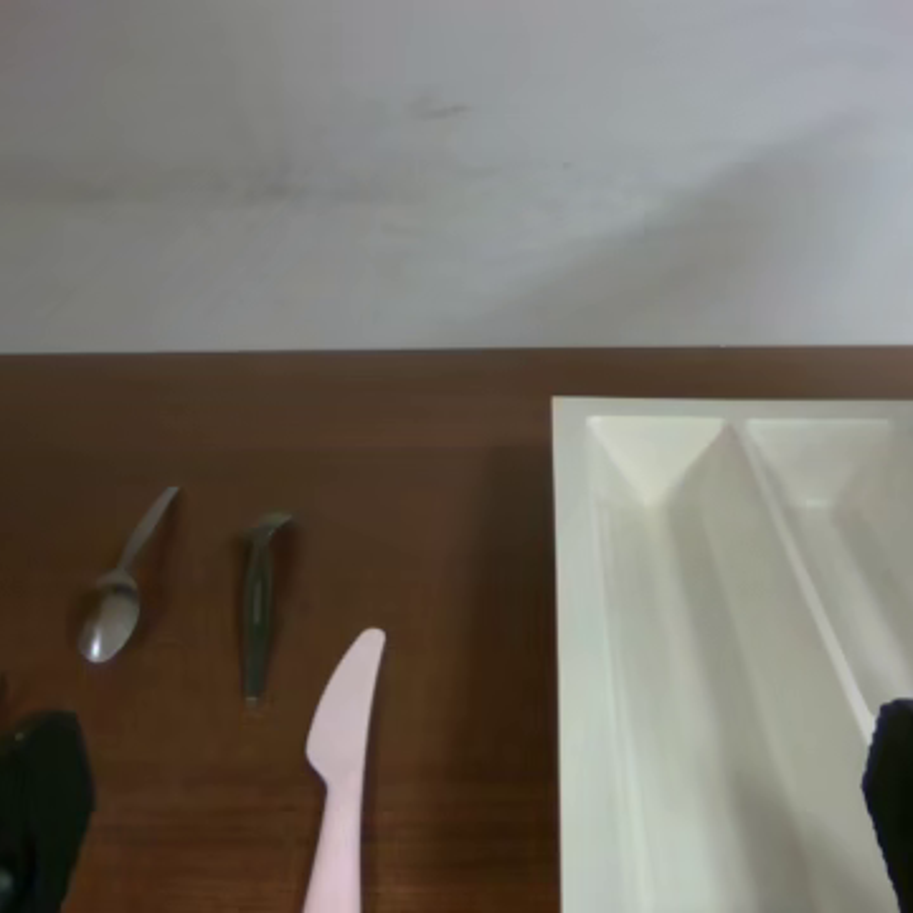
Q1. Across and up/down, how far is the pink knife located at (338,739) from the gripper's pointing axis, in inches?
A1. The alignment correction needed for the pink knife located at (338,739) in the end effector's frame is 2.1 inches left and 6.1 inches down.

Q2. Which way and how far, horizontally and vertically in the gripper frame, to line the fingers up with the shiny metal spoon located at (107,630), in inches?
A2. Move the gripper 6.4 inches left and 5.9 inches down.

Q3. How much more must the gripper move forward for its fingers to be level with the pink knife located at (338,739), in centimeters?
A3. Estimated 15.7 centimeters.

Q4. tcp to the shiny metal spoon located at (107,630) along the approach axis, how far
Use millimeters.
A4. 212 millimeters ahead.

